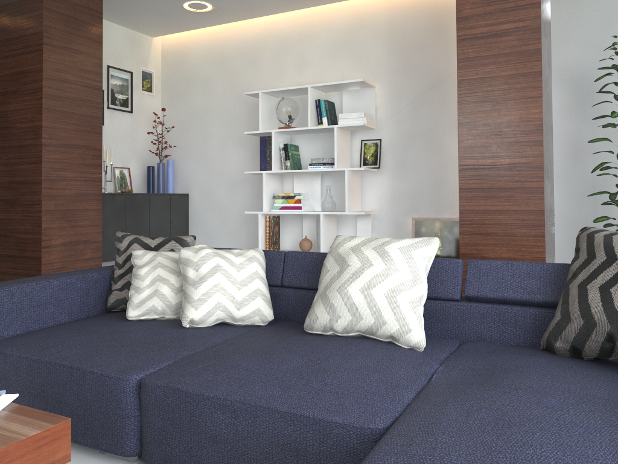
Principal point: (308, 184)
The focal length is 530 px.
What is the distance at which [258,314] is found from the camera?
2301mm

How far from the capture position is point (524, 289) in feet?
6.64

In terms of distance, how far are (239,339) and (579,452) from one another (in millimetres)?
1298

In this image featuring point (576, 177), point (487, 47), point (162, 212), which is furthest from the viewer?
point (162, 212)

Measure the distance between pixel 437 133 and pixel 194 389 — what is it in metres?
3.23

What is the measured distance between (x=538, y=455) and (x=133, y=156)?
15.9 feet

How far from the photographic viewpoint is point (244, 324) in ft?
7.54

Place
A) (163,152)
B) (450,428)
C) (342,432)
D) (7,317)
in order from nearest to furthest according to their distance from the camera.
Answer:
(450,428) → (342,432) → (7,317) → (163,152)

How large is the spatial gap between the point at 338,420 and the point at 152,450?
660 mm

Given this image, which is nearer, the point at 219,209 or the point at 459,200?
the point at 459,200

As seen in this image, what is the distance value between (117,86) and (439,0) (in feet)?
10.1

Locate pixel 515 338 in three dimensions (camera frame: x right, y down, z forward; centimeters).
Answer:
(77, 58, 199)

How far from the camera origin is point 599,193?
316cm

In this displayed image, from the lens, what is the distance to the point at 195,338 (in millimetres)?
2105

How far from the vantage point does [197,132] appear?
545 cm

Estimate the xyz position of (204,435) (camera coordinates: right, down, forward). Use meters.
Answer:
(-0.30, 0.73, 1.54)

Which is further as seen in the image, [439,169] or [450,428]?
[439,169]

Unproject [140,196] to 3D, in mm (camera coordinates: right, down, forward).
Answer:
(-1534, 106, 4848)

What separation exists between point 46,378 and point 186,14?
3762mm

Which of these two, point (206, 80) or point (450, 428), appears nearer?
point (450, 428)

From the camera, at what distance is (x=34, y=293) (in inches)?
90.6

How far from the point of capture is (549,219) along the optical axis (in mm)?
3246

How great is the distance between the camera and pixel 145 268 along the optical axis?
2.46 metres
